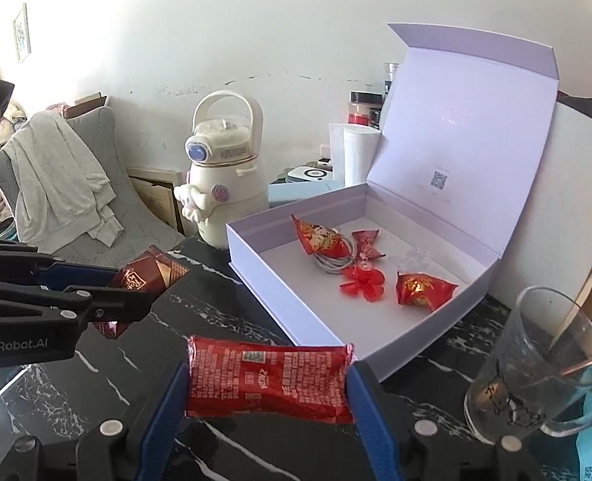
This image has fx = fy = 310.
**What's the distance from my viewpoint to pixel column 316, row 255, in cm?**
It's roughly 36.3 centimeters from the lens.

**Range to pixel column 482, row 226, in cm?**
Somewhere near 31.1 centimeters.

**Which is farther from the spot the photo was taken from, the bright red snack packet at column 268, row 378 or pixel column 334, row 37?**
Pixel column 334, row 37 lies farther out.

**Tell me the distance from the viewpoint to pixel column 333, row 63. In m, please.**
Somewhere near 0.559 meters.

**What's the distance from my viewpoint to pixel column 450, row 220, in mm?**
Maybe 344 millimeters.

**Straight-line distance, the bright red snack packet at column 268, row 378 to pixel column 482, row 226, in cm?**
Somewhere around 30.8 centimeters.

